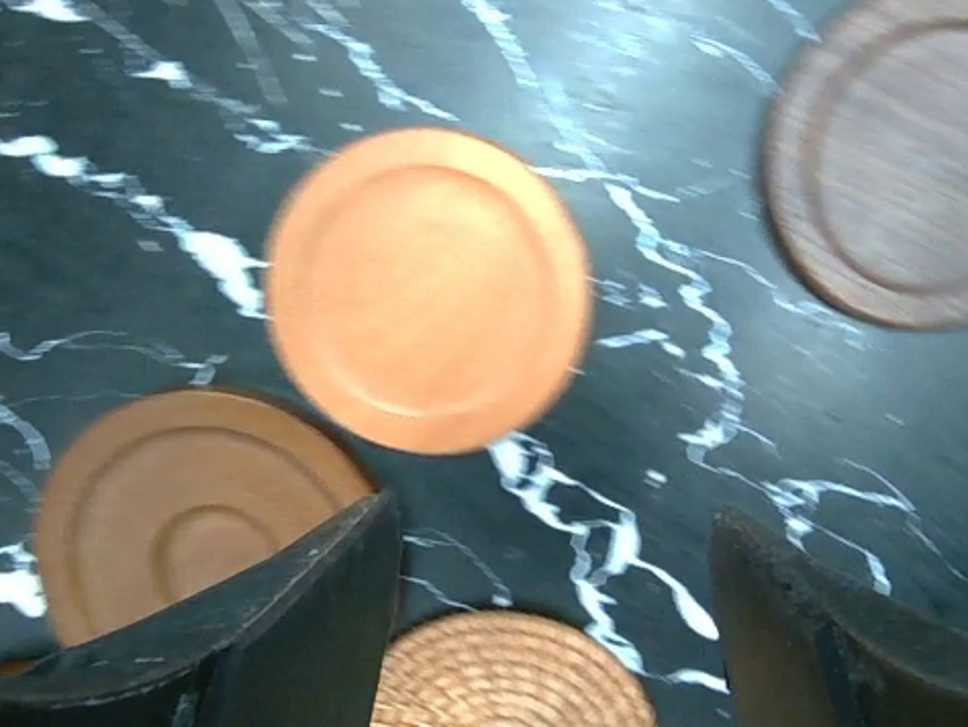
Suppose the arm on whichever side of the frame is closer handles the ringed brown coaster at (188, 507). Is that the right-side arm?
=> no
Of the left or right border of the picture, which does the ringed brown coaster at (188, 507) sit away from?
=> right
